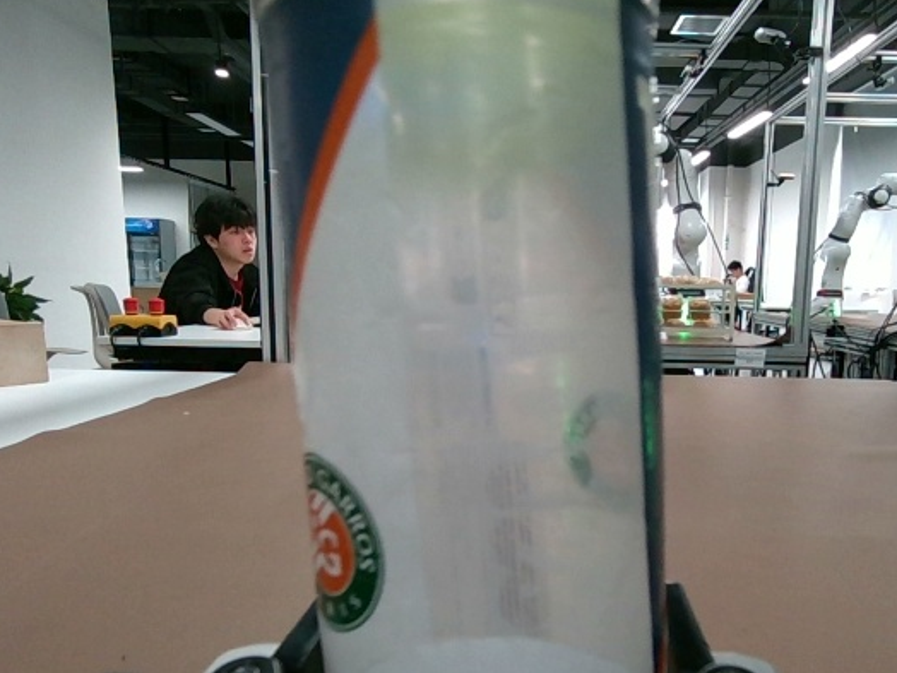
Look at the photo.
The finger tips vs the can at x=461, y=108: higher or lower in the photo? lower
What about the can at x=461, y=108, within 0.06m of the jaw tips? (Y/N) N
